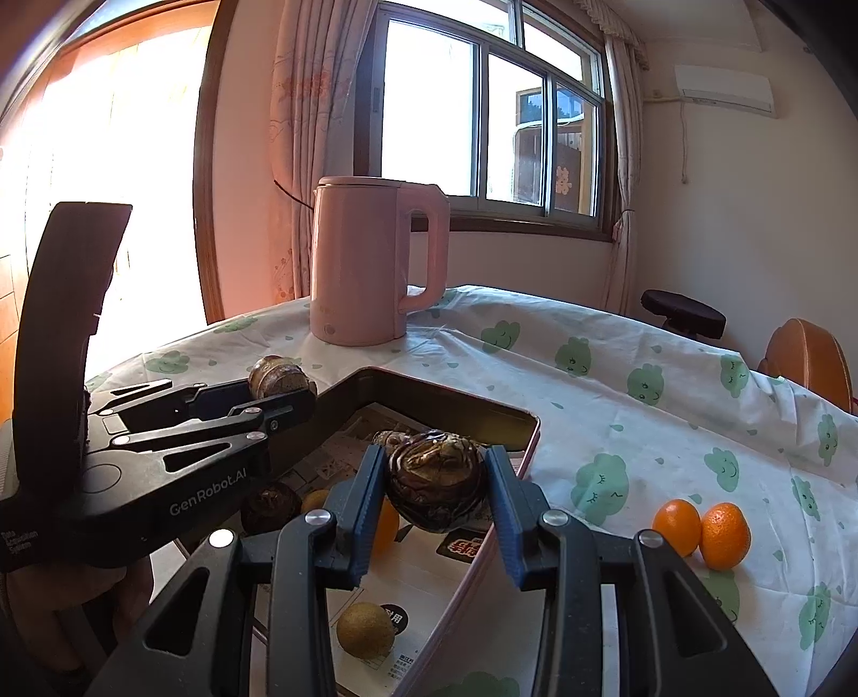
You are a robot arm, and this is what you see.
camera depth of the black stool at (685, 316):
145.8 centimetres.
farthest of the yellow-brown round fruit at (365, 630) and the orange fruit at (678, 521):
The orange fruit.
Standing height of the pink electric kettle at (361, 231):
19.2 centimetres.
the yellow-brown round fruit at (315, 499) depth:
16.6 centimetres.
